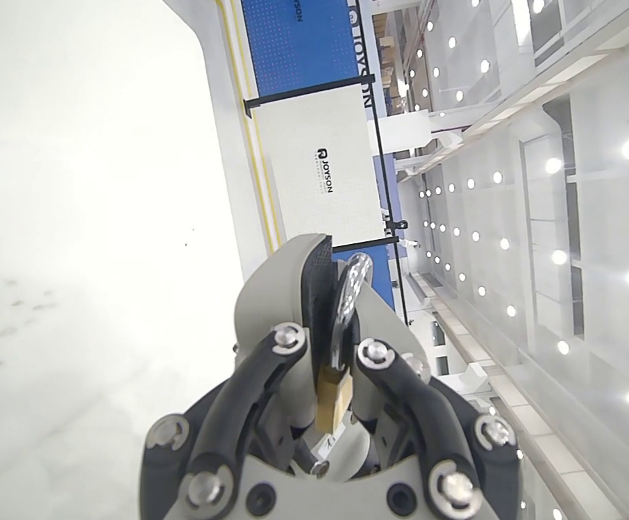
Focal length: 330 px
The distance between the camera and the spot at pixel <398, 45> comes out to 11.32 m.
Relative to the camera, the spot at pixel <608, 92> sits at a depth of 5.90 m.
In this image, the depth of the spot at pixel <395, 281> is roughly 3.27 m.
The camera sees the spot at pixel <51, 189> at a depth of 0.26 m.
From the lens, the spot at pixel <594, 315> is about 7.12 m away.
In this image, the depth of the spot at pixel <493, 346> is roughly 9.70 m.
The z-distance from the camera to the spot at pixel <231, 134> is 2.69 m.
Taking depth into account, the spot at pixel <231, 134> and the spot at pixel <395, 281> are 1.99 m apart.
